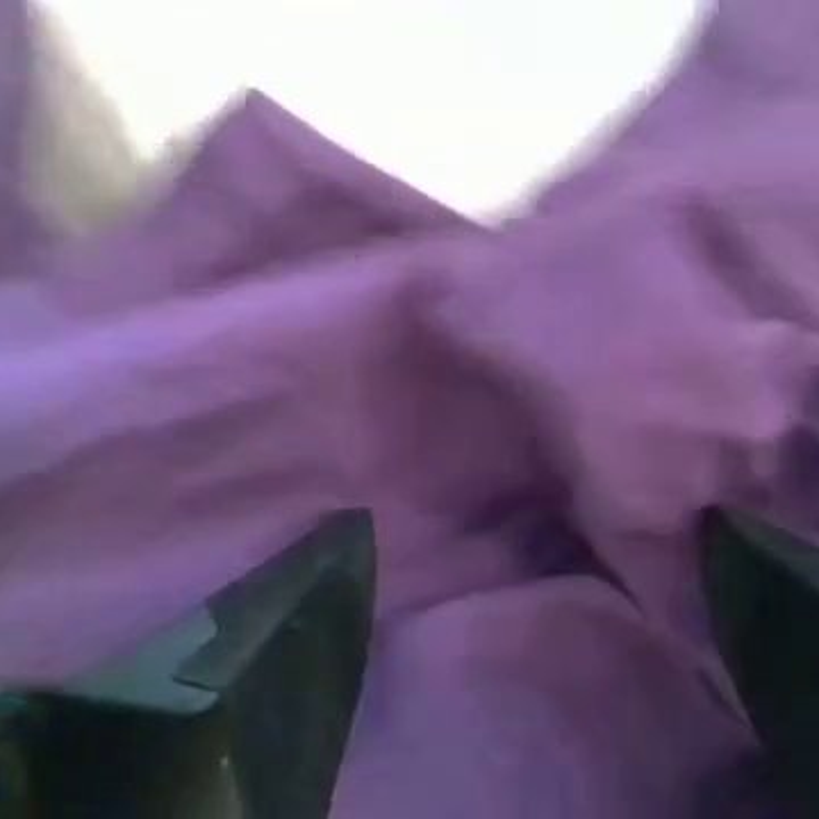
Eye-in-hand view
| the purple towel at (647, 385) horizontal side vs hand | right |
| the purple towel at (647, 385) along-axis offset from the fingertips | 10 mm |
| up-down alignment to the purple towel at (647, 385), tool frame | 20 mm up |
